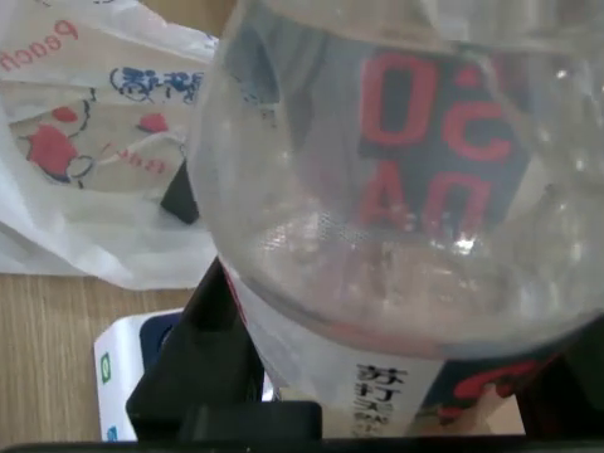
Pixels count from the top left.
### What's the camera's distance to the surface at (30, 330)? Roughly is fine.
I'd say 28 cm.

### which of the surface at (167, 71) and the surface at (118, 332) does the camera see from farther away
The surface at (167, 71).

### distance camera the surface at (93, 405)
Roughly is fine.
Estimated at 28 cm.

### At what distance from the camera does the surface at (22, 373) appear? Roughly is fine.
The surface at (22, 373) sits about 27 cm away.

### I'm checking: the surface at (111, 166) further than 20 cm from the camera? Reply YES or NO.
YES

### Estimate the camera's range to the surface at (73, 71). Roughly is fine.
I'd say 37 cm.

